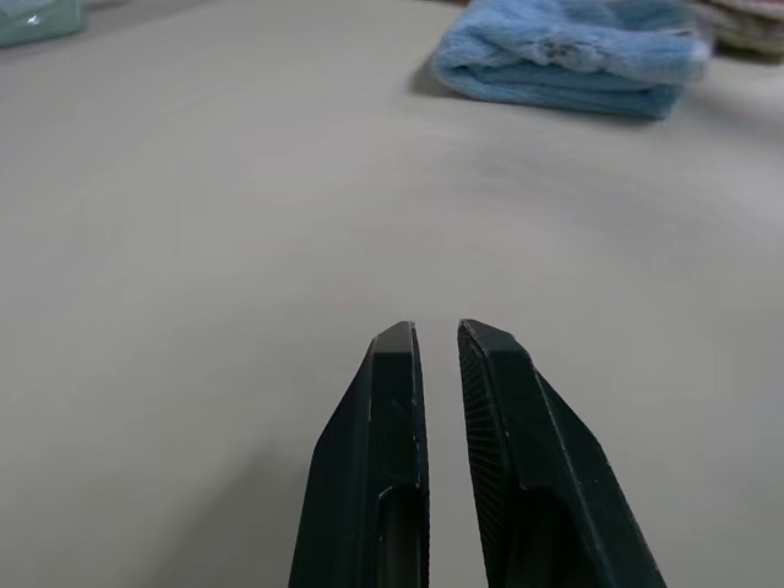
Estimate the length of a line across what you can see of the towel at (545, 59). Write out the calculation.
Real size ≈ 16.0 cm
Edges: (433, 59), (707, 59)
Size in the image = 707 - 433 = 274 px
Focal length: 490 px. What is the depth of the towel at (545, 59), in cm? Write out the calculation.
Depth = focal length × real size / size in the image = 490 × 16.0 / 274 = 28.6 cm
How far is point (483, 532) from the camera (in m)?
0.07
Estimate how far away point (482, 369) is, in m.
0.08
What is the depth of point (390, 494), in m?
0.06
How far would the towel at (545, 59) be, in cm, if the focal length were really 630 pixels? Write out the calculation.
Depth = focal length × real size / size in the image = 630 × 16.0 / 274 = 36.8 cm
